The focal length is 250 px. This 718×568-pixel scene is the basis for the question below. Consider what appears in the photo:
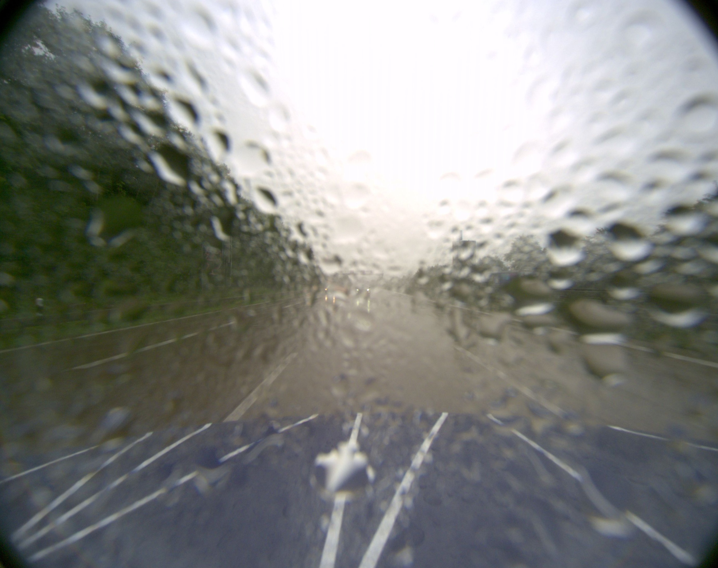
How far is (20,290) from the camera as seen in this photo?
36.6 feet

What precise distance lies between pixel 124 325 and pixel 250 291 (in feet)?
69.9

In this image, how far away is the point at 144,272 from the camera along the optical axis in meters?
17.4

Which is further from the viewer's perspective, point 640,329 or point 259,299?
point 259,299

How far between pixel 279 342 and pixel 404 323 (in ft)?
17.4

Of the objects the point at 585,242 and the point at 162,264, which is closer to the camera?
the point at 162,264

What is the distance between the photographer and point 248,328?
10118 millimetres

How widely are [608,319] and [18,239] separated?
74.7 ft

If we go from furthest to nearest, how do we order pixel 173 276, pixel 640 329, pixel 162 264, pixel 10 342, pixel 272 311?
pixel 173 276
pixel 162 264
pixel 272 311
pixel 10 342
pixel 640 329

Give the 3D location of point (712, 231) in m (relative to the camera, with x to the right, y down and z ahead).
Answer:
(30.79, -4.79, 22.05)

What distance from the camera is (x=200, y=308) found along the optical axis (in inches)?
773

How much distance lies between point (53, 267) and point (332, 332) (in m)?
15.0

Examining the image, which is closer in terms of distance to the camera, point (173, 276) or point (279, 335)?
point (279, 335)

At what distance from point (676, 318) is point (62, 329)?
18.9 meters

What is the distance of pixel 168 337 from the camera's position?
8753 millimetres

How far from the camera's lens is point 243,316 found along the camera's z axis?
46.9ft

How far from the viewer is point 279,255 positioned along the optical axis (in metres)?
63.0

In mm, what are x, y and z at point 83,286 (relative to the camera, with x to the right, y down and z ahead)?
(-15153, -19, 13790)

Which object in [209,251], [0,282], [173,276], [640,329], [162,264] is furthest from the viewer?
[209,251]

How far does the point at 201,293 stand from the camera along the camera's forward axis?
21633 mm

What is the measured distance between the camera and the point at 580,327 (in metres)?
8.13

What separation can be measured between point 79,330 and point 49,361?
179 inches

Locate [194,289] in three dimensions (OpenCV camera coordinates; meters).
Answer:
(-13.50, 0.20, 20.54)
